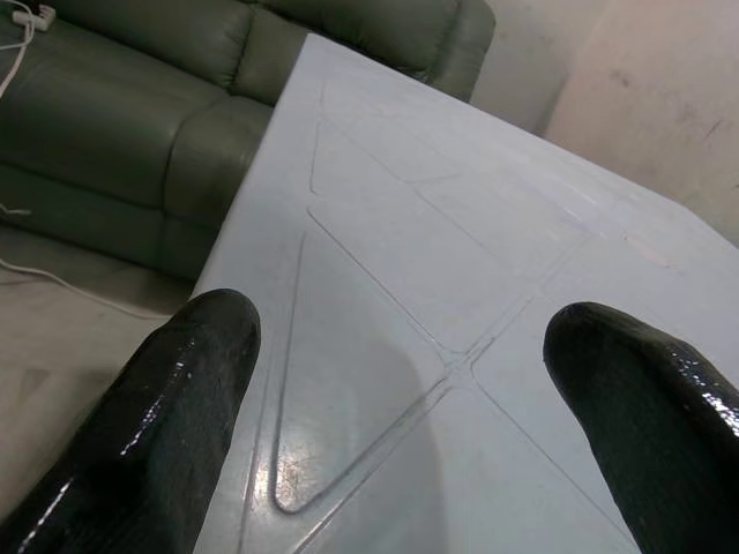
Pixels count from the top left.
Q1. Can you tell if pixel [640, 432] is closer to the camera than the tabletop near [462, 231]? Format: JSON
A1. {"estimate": true}

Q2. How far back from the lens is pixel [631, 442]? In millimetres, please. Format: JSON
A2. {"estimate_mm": 75}

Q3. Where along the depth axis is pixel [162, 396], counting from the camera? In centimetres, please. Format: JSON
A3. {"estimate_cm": 6.2}

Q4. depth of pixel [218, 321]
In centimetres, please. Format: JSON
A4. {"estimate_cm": 8.3}

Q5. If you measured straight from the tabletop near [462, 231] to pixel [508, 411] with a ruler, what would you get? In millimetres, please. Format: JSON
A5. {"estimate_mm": 147}

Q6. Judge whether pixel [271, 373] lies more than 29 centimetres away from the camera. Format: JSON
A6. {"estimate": false}

